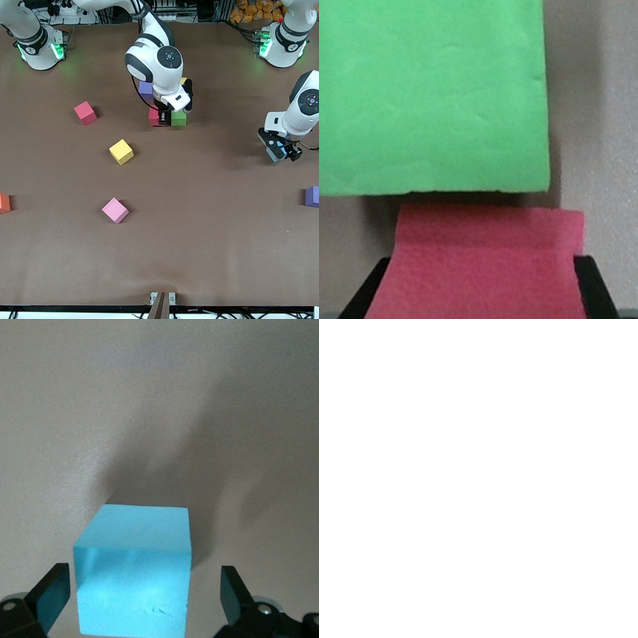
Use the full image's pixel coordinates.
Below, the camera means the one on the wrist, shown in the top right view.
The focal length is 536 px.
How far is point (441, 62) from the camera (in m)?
0.128
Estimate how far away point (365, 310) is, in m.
0.126
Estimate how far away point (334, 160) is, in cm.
13.3
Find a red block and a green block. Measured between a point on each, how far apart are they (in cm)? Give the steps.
Red block: at (478, 282), depth ≈ 12.6 cm
Green block: at (423, 75), depth ≈ 12.9 cm
Difference in the image plane ≈ 5.1 cm
Depth difference = 12.9 - 12.6 = 0.3 cm
Straight-line distance = √(difference in the image plane² + depth difference²) = √(5.1² + 0.3²) = 5.1 cm
